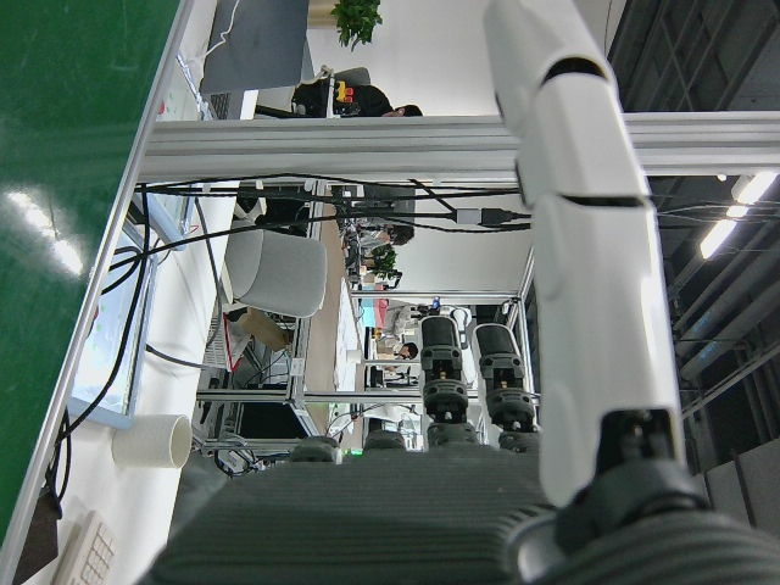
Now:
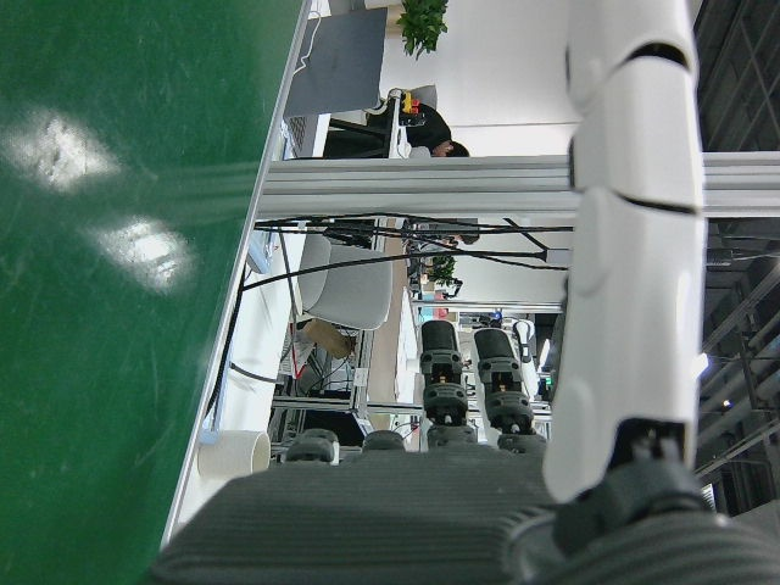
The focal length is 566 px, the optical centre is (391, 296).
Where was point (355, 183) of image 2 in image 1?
[260, 143]
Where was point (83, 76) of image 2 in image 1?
out of view
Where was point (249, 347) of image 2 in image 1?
[169, 330]
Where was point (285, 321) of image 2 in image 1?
[211, 305]
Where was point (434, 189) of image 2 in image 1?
[342, 149]
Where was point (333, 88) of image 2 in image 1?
[255, 64]
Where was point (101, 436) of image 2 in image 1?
out of view
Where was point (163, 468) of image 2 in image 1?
[21, 416]
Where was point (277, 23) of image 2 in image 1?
out of view
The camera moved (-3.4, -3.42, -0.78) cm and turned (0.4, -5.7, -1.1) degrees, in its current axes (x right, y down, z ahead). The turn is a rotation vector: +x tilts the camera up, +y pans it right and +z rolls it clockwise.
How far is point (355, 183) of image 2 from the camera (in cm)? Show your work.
Match in image 1: (260, 143)
Lens distortion: small
Corrected for the turn = (260, 143) rotated by (-0.4, 5.7, 1.1) degrees = (321, 148)
Parallax in y = 148 - 183 = -35 px
Pixels from centre = 148 - 296 = -148 px
Depth = (focal length × move down - pixels from centre × move ahead) / parallax = (566 × (-3.42) - (-148) × (-0.78)) / (-35) = (-1935.72 - 115.44) / (-35) = -2051.16 / (-35) = 58.6 cm
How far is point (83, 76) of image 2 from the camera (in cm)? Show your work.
Match in image 1: out of view, so can't triangulate
Depth ≈ 22.9 cm
